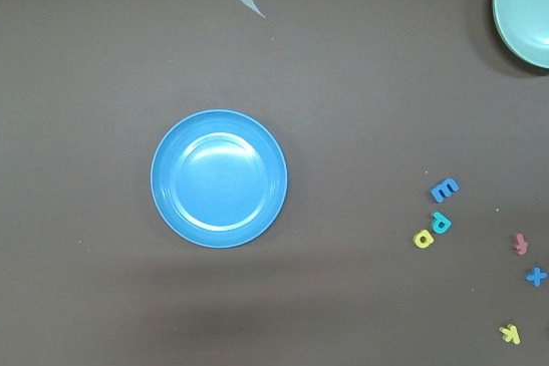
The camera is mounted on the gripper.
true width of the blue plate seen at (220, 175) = 19.4cm
